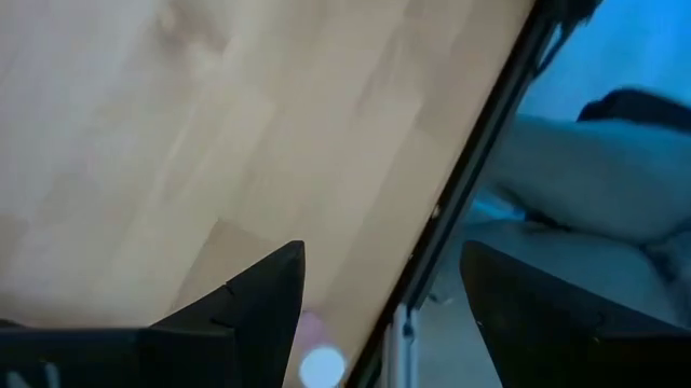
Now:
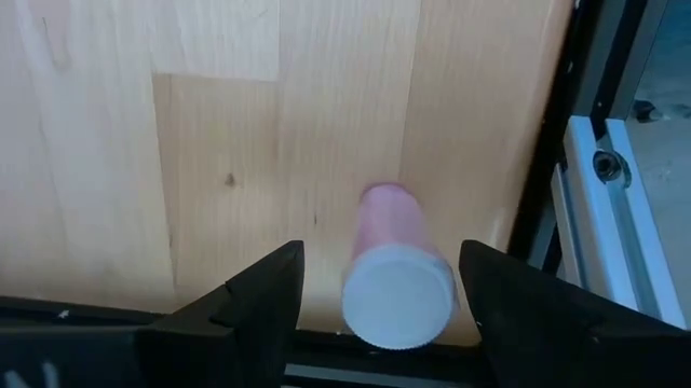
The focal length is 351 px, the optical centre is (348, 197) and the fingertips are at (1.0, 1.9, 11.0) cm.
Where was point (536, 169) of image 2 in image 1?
[380, 321]
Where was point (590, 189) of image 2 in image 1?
[398, 341]
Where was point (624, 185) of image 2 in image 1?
[410, 343]
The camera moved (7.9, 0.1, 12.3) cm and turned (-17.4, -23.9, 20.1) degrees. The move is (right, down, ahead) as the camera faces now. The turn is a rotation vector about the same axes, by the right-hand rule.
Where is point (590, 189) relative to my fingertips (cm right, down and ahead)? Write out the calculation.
Match in image 1: (398, 341)
Lens distortion: small
Corrected for the turn = (398, 341) rotated by (17.4, 23.9, -20.1) degrees = (591, 187)
Parallax in y = 187 - 189 = -2 px, too small to triangulate
Estimated depth ≈ 11.1 cm
Right of the camera = (x - centre x) × depth / focal length = (590 - 348) × 11.1 / 351 = 7.7 cm
Down from the camera = (y - centre y) × depth / focal length = (189 - 197) × 11.1 / 351 = -0.3 cm
Offset = (right, down, depth) - fingertips = (7.7, -0.3, 11.1) - (1.0, 1.9, 11.0) = (6.7, -2.2, 0.1) cm
Would closing now pinch that exact spot? no
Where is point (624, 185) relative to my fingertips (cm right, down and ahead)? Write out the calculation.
Match in image 1: (410, 343)
Lens distortion: small, but the parallax is too slight for a reliable depth
Estimated depth ≈ 11.2 cm
Right of the camera = (x - centre x) × depth / focal length = (624 - 348) × 11.2 / 351 = 8.8 cm
Down from the camera = (y - centre y) × depth / focal length = (185 - 197) × 11.2 / 351 = -0.4 cm
Offset = (right, down, depth) - fingertips = (8.8, -0.4, 11.2) - (1.0, 1.9, 11.0) = (7.8, -2.3, 0.2) cm
Would closing now pinch that exact spot? no
